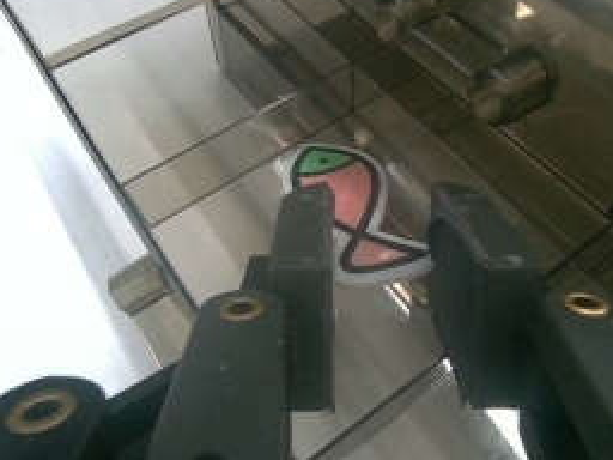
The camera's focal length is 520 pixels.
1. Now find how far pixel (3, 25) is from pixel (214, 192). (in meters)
0.136
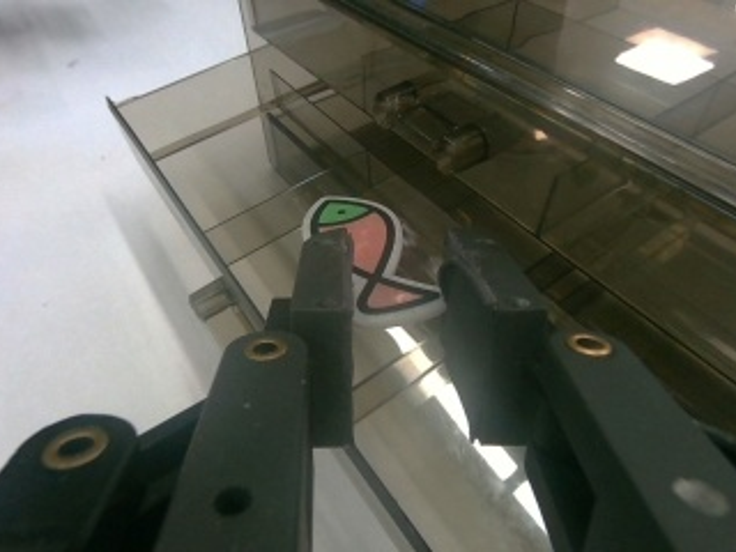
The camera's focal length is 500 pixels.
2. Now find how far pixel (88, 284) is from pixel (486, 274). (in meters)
0.184
